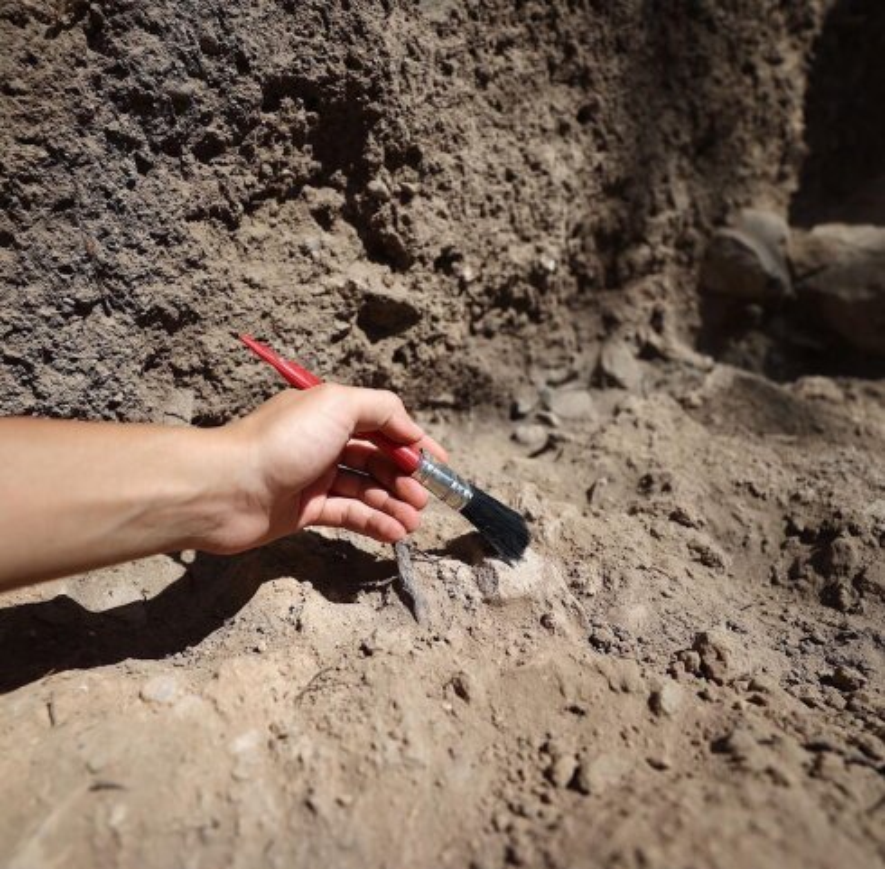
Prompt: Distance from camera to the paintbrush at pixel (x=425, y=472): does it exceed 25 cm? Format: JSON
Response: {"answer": true}

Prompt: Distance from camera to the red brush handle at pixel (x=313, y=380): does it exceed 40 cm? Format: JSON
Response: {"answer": true}

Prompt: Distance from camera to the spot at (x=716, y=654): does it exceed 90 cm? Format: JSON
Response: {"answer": false}

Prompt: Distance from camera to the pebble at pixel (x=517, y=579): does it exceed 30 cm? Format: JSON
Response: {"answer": true}

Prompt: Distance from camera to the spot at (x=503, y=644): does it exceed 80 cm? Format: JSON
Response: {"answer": false}

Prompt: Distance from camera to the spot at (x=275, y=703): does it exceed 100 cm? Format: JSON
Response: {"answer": false}

